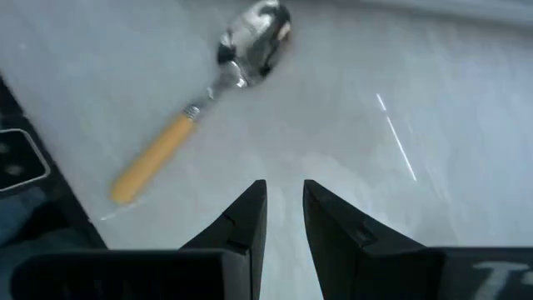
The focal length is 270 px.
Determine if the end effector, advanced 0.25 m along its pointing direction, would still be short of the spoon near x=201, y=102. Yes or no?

No.

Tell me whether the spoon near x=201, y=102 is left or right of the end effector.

Left for the spoon near x=201, y=102.

